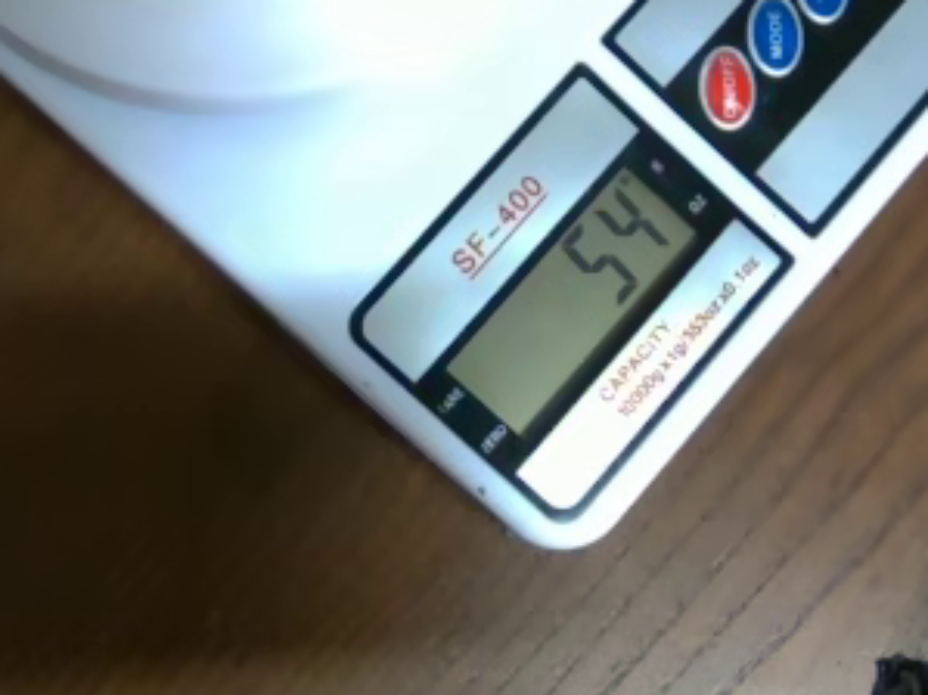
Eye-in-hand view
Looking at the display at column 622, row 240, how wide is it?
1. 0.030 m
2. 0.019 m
2
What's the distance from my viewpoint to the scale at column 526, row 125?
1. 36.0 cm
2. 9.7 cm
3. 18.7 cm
3
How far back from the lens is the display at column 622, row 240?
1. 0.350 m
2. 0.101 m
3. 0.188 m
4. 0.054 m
3
